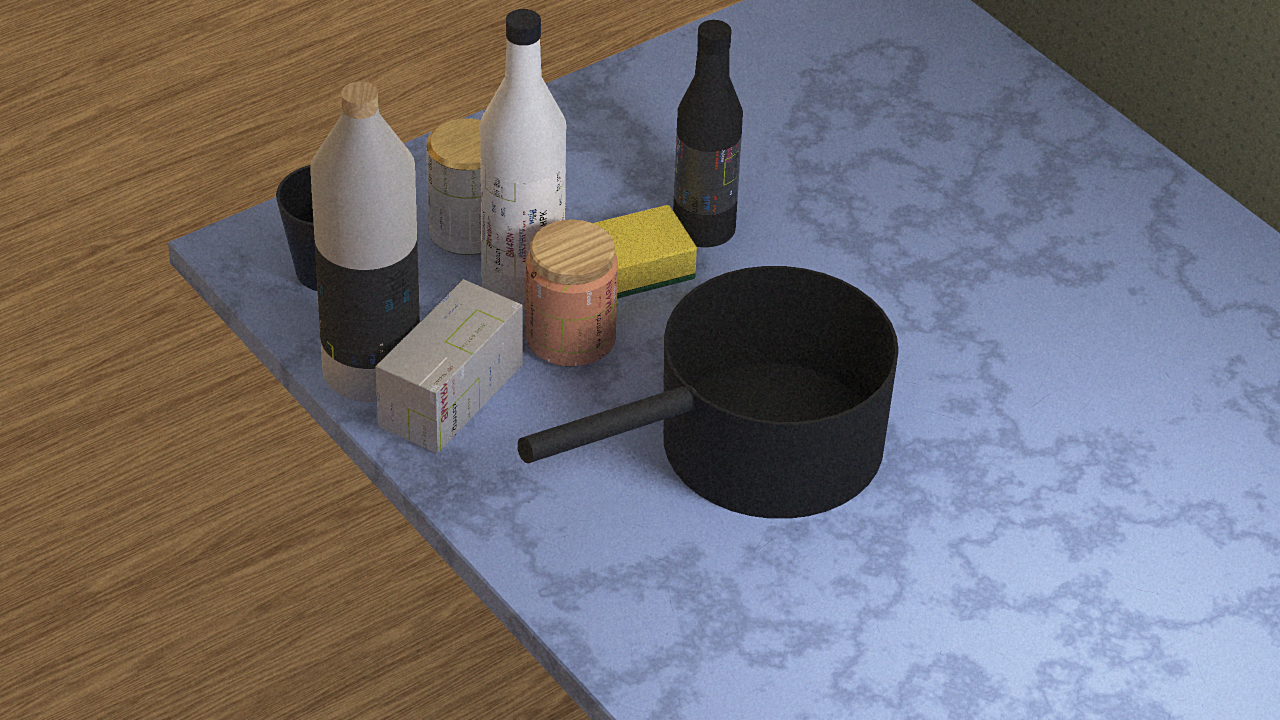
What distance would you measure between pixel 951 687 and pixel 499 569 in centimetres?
38.9

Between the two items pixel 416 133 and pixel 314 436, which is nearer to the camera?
pixel 314 436

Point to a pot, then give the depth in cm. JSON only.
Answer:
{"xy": [768, 373], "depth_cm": 274.2}

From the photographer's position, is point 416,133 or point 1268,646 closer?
point 1268,646

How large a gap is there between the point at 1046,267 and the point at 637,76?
47.3 centimetres

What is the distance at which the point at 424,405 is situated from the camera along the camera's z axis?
2.630 m

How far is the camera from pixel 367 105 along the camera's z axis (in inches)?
99.22

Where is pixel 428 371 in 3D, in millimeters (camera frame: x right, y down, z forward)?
(-182, 10, 2630)

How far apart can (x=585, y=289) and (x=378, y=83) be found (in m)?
1.822

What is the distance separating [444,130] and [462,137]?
20 millimetres

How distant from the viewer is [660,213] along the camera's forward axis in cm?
284.7

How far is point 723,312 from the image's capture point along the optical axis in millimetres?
2697

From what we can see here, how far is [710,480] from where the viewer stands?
2.610 m

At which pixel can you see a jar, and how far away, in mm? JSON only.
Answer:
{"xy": [571, 293], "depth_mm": 2680}

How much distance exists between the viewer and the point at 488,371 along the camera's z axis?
8.818 feet

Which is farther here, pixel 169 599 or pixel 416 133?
pixel 416 133

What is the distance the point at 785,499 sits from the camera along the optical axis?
8.525 ft

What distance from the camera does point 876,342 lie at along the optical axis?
2664mm

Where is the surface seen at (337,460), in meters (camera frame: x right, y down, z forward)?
(-0.382, 0.127, 3.872)
